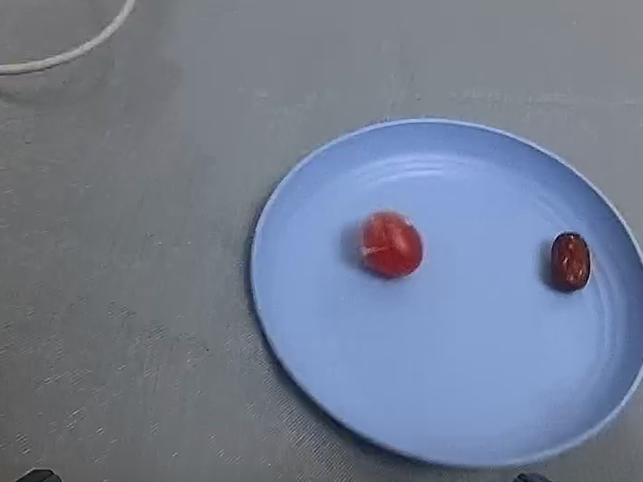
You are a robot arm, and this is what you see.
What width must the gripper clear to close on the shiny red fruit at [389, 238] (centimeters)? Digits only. 3.0
